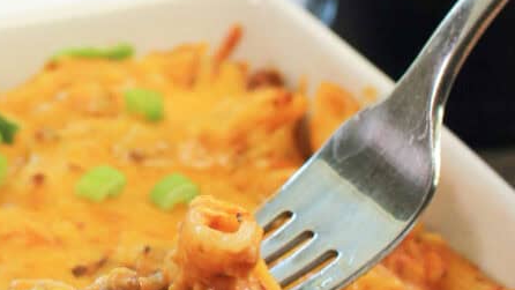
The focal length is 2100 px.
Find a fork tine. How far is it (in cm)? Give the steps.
Position in the image: (300, 260)
Edges: (274, 277), (326, 244)
Size in pixels = sqrt((326 - 274)^2 + (277 - 244)^2) = 62 px
Physical size ≈ 1.2 cm
Depth = focal length * physical size / size in pixels = 2100 * 1.2 / 62 = 40.6 cm
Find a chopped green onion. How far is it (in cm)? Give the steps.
Position in the image: (97, 52)
Edges: (51, 57), (134, 50)
Size in pixels = sqrt((134 - 51)^2 + (57 - 50)^2) = 83 px
Physical size ≈ 1.9 cm
Depth = focal length * physical size / size in pixels = 2100 * 1.9 / 83 = 48.1 cm
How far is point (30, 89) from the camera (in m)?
0.476
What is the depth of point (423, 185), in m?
0.395
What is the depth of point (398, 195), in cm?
39.8
